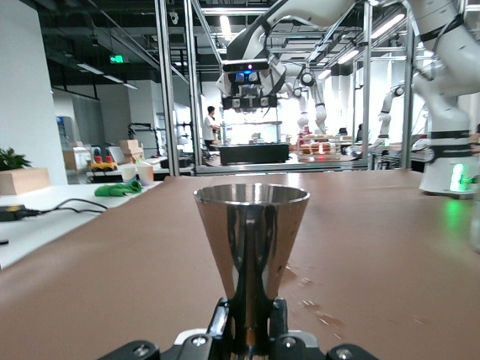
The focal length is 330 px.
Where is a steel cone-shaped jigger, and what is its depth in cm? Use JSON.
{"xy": [251, 220], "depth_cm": 11.9}
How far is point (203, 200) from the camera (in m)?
0.13
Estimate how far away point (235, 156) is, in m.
2.24
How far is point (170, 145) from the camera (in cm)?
155.9
